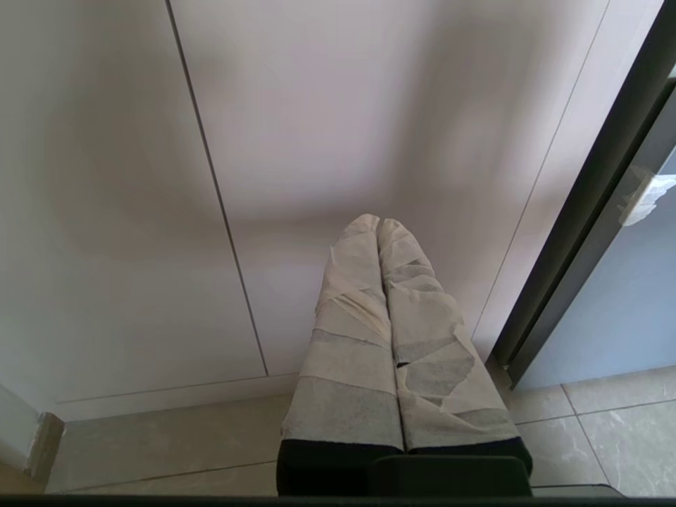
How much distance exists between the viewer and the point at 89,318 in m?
0.765

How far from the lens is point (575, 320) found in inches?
34.60

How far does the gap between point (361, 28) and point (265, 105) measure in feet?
0.445

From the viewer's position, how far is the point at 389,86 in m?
0.539

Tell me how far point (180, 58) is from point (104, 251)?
12.51 inches

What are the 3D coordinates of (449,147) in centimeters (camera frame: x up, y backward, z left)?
(14.4, -62.4, -15.0)

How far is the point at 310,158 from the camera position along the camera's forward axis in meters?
0.599

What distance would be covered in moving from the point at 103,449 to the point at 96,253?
671 millimetres

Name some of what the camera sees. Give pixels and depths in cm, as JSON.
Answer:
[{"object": "cabinet doors", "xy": [97, 177], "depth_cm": 55.9}]

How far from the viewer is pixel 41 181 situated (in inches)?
21.62

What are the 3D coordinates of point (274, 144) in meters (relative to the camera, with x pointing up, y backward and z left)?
(0.136, -0.572, 0.079)

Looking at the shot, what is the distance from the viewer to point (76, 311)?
74.2cm

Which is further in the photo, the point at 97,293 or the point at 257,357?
the point at 257,357

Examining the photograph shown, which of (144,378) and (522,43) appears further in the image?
(144,378)

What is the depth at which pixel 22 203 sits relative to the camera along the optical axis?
567 millimetres

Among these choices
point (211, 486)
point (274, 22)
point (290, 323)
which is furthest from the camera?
point (211, 486)

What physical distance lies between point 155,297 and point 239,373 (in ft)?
1.093

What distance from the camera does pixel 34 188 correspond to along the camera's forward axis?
55.4 centimetres
